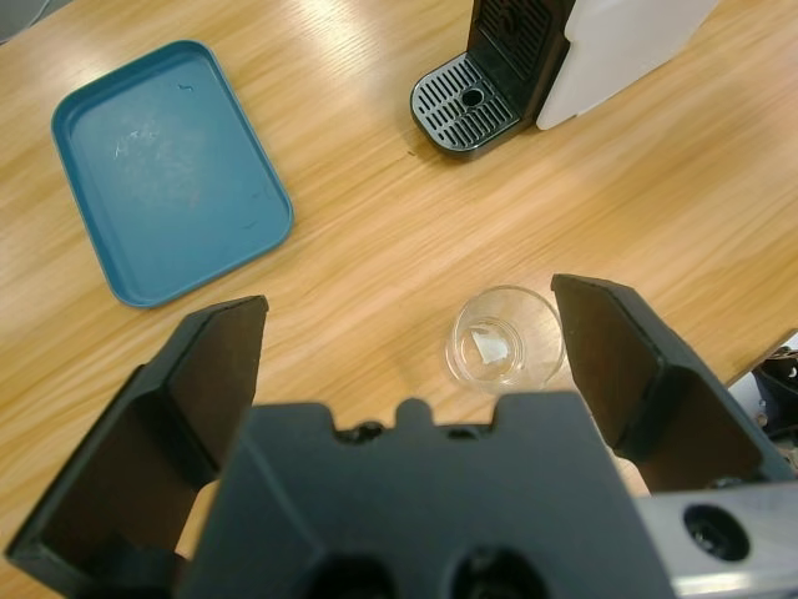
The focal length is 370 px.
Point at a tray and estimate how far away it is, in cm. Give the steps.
Location: (181, 199)
Edges: (83, 215), (252, 130)
Apparent size = √((252 - 83)² + (215 - 130)²) = 189 px
True size ≈ 17.2 cm
Depth = focal length · true size / apparent size = 370 · 17.2 / 189 = 33.7 cm
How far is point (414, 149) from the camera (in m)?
0.35
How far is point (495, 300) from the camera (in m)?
0.33
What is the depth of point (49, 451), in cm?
30.8
